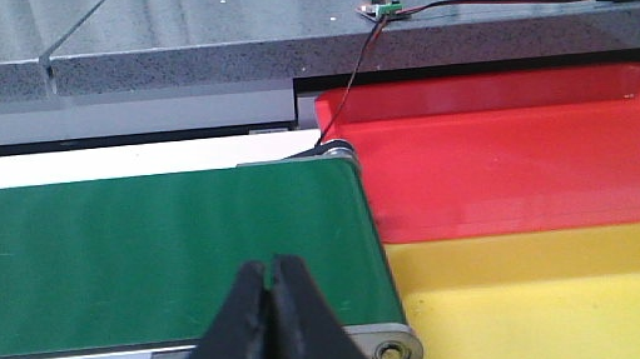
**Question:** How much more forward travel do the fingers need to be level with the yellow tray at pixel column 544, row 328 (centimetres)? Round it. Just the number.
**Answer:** 19

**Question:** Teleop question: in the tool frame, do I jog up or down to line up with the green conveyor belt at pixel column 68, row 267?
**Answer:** down

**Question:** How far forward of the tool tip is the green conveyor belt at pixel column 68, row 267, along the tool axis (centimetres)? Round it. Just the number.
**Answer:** 18

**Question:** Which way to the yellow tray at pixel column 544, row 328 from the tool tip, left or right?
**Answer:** right

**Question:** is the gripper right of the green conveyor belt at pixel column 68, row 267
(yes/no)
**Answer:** Yes.

